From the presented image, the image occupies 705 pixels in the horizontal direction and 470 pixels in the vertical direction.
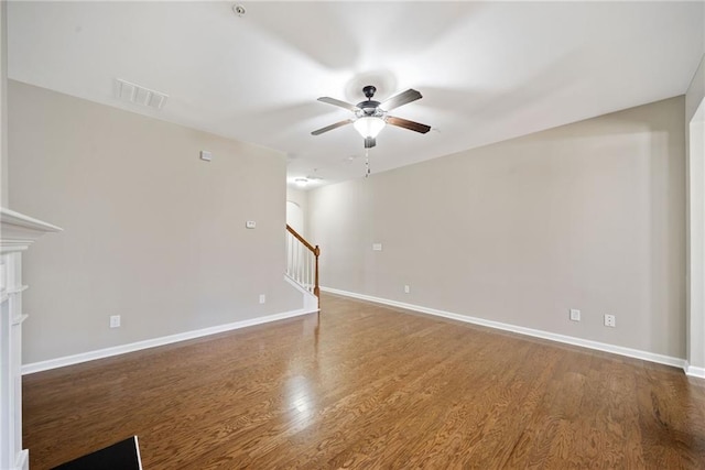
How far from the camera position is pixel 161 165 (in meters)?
3.31

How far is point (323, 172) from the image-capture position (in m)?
5.69

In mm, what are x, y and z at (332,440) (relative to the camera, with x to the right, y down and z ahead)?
(-124, 1252, 1732)

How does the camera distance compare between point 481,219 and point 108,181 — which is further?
point 481,219

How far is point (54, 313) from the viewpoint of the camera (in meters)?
2.68

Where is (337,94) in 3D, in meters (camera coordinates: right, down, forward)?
(-0.14, -1.35, 2.72)

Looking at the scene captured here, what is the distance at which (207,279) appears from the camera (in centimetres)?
367

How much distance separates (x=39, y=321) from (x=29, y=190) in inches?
47.1

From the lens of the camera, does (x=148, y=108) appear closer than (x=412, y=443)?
No

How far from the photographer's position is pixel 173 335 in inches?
133

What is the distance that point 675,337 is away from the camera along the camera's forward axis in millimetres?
2816

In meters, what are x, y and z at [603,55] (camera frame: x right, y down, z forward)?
(1.90, -1.36, 2.16)

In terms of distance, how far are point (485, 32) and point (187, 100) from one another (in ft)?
8.93

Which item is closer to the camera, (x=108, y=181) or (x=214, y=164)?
(x=108, y=181)

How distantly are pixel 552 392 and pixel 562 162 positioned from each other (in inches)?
104

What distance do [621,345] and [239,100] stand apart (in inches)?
188

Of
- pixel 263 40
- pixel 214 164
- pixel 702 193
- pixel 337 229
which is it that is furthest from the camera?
pixel 337 229

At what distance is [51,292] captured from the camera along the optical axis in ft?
8.75

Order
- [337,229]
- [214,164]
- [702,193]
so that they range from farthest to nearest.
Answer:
1. [337,229]
2. [214,164]
3. [702,193]

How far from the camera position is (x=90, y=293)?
287cm

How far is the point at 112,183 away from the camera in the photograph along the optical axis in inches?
118

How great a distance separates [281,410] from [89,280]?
2424 millimetres

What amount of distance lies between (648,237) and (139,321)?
5494 millimetres
